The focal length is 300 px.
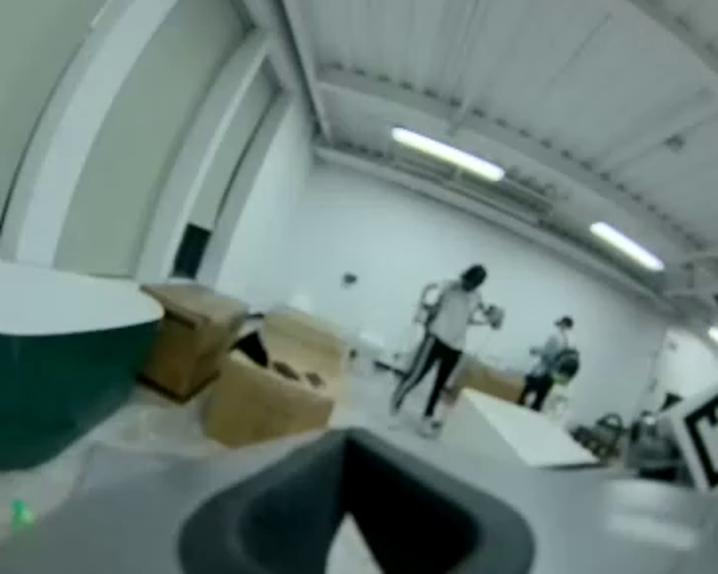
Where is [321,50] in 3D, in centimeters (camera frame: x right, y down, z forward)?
(-32.7, -222.8, 232.5)

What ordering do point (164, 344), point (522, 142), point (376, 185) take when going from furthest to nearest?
point (376, 185), point (522, 142), point (164, 344)

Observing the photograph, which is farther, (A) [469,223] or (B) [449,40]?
(A) [469,223]

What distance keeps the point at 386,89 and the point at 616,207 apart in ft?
8.495

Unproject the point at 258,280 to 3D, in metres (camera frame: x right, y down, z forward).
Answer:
(-1.321, -0.090, 3.772)

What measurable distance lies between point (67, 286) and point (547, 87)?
3252 mm

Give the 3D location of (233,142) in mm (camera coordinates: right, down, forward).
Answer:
(-1120, -1304, 2368)

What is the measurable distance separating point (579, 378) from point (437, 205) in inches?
139.73

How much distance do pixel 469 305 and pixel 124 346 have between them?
2.557 meters

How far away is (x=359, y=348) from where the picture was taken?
3.725 m

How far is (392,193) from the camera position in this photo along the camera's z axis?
13.557 ft

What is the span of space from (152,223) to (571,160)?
3.685 m

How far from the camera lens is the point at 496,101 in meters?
2.225

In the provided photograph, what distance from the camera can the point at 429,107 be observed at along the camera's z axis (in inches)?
98.10

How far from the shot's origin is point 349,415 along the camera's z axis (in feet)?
7.348

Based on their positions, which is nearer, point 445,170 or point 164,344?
point 164,344

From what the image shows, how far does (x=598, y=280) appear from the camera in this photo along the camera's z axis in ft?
13.453

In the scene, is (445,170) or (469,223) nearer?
(445,170)

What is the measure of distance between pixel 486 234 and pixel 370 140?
2125mm

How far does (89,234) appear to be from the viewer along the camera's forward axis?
4.143ft

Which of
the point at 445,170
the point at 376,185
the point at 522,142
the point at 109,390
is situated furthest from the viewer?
the point at 376,185

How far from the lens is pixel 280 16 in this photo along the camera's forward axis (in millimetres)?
1782

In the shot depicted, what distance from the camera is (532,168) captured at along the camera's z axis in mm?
2898
